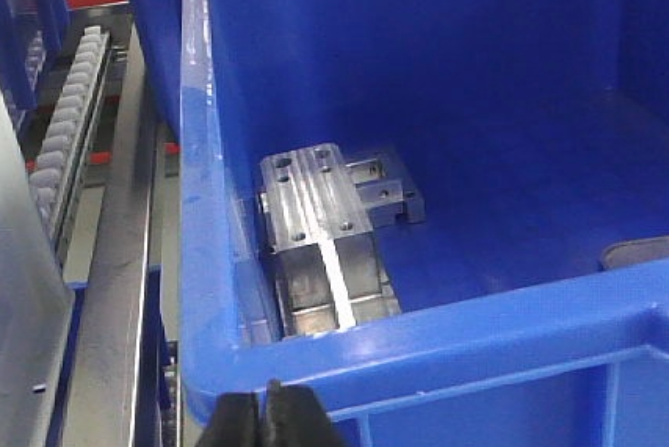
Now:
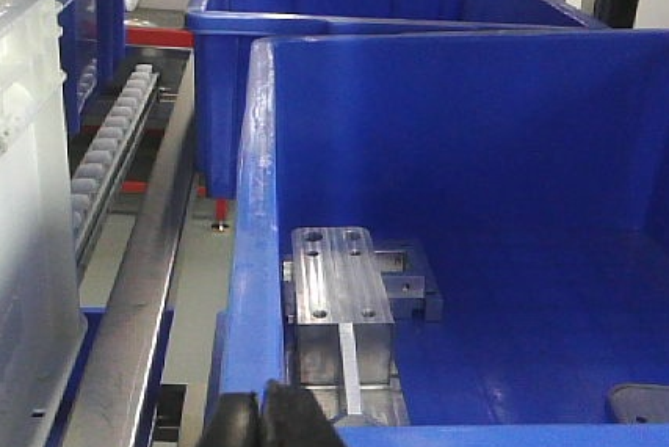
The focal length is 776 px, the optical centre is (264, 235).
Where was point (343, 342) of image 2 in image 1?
[327, 260]
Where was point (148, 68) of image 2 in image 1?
[96, 29]
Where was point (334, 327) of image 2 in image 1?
[315, 246]
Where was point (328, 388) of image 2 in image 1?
[321, 308]
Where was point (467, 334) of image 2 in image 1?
[454, 228]
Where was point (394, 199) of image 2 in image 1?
[360, 109]
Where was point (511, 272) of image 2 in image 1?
[490, 157]
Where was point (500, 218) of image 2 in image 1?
[471, 106]
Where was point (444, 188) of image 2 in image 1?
[408, 87]
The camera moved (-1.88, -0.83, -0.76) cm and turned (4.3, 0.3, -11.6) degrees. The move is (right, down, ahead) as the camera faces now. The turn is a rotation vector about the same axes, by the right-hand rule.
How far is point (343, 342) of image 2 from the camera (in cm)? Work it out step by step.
In image 1: (327, 260)
Lens distortion: small
With the camera's turn undone = (327, 260) rotated by (-4.3, -0.3, 11.6) degrees = (311, 330)
Shift in x = 311 − 343 = -32 px
Pixels from centre = 311 − 264 = 47 px
Depth = (focal length × move right − pixels from centre × move ahead) / shift = (776 × (-1.88) − 47 × (-0.76)) / (-32) = (-1458.88 − (-35.72)) / (-32) = -1423.16 / (-32) = 44.5 cm
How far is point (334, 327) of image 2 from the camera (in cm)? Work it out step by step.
In image 1: (315, 246)
Lens distortion: small
With the camera's turn undone = (315, 246) rotated by (-4.3, -0.3, 11.6) degrees = (302, 314)
Shift in x = 302 − 334 = -32 px
Pixels from centre = 302 − 264 = 38 px
Depth = (focal length × move right − pixels from centre × move ahead) / shift = (776 × (-1.88) − 38 × (-0.76)) / (-32) = (-1458.88 − (-28.88)) / (-32) = -1430 / (-32) = 44.7 cm
